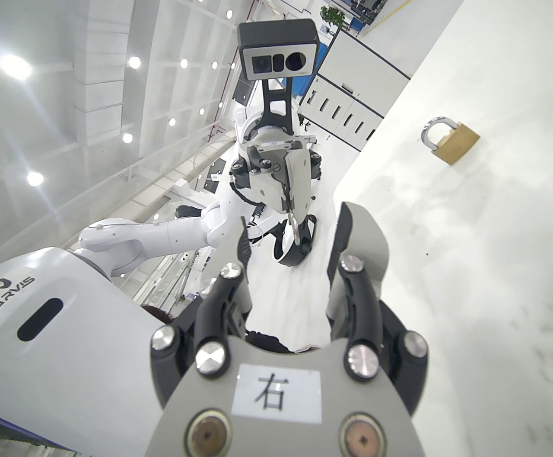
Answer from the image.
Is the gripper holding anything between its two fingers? No, it's empty.
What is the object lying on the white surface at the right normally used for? It is a padlock, used to lock things such as doors, lockers or gates.
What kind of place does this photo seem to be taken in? A large, brightly lit indoor robotics workspace.
distance from camera to pixel (469, 280)? Measure in centimeters. 17.8
